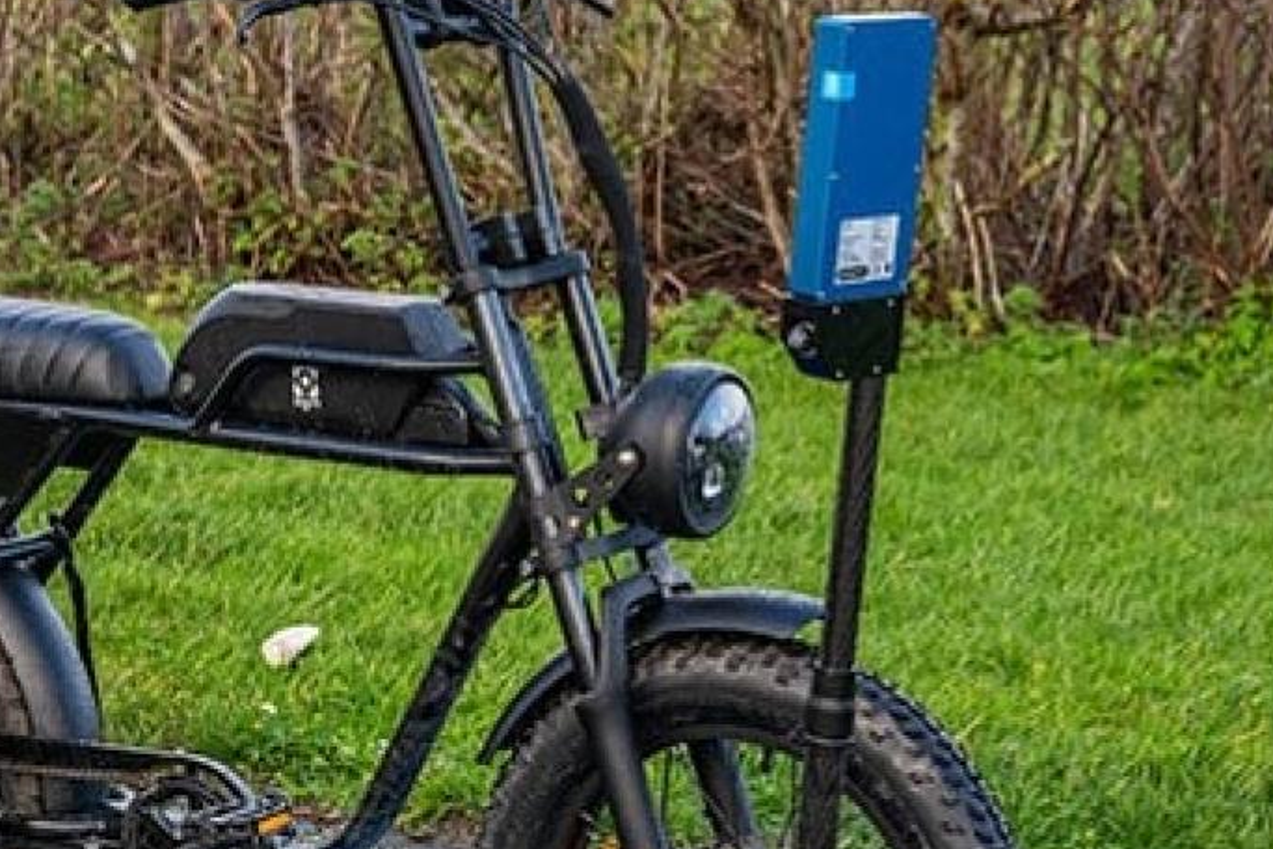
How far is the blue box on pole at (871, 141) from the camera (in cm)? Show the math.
Edges: (877, 12), (842, 304)
Actual span ≈ 30.2 cm
Apparent span = √((877 − 842)² + (304 − 12)²) = 294 px
Focal length ≈ 3580 px
Distance from the camera = focal length × actual span ÷ apparent span = 3580 × 30.2 ÷ 294 = 367.7 cm
